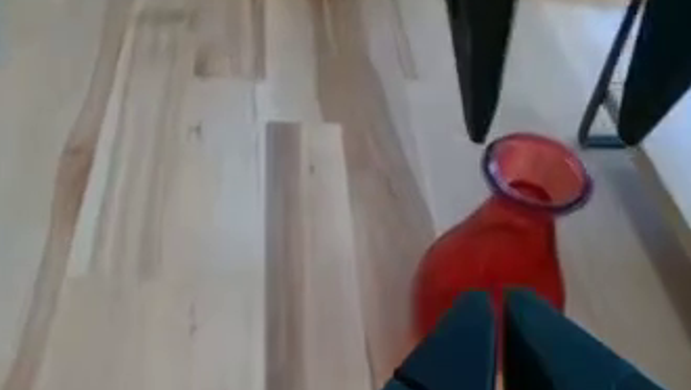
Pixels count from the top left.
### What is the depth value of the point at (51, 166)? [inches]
Roughly 14.4 in.

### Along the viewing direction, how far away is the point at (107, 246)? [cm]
Roughly 33.4 cm.

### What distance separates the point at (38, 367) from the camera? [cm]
Roughly 28.8 cm.

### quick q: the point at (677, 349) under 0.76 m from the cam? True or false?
True.

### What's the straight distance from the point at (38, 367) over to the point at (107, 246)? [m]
Roughly 0.065 m.

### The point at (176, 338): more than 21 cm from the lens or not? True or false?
True.

